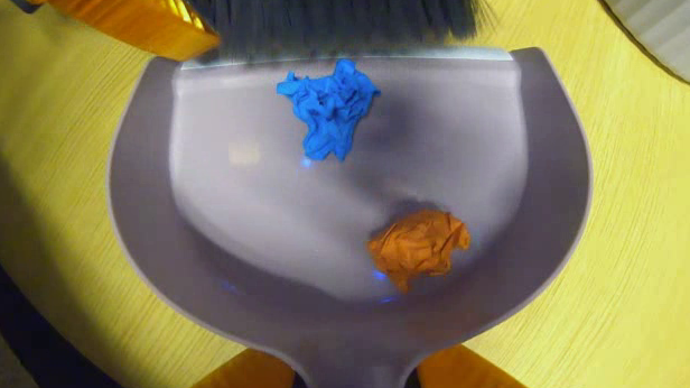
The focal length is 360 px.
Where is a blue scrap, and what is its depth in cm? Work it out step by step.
Location: (332, 100)
Endpoints: (304, 122), (378, 89)
Size in pixels = √((378 - 304)² + (122 - 89)²) = 81 px
Physical size ≈ 4.1 cm
Distance = focal length × physical size / size in pixels = 360 × 4.1 / 81 = 18.2 cm
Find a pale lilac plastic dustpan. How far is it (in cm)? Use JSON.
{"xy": [246, 220], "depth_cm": 16.5}
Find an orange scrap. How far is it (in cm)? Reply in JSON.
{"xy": [416, 246], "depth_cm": 15.4}
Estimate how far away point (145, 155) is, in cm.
15.1
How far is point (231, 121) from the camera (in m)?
0.175
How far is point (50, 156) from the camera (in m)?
0.193
